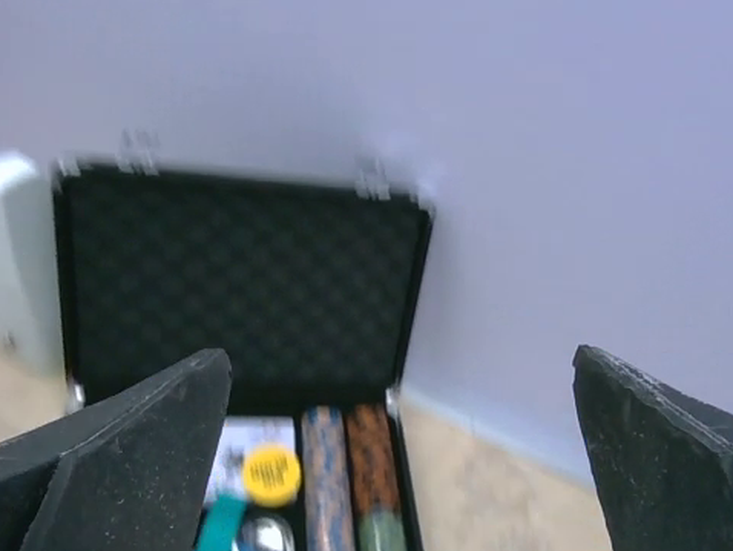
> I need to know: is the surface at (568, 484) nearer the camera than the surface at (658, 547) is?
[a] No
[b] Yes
[a]
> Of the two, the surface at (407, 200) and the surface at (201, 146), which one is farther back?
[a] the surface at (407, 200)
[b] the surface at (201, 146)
[b]
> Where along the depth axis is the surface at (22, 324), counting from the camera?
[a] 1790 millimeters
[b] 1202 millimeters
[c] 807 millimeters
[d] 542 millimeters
[d]
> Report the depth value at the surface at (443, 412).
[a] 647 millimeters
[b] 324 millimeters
[a]
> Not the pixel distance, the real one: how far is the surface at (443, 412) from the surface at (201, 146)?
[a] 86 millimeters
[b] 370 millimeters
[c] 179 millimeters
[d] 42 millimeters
[b]
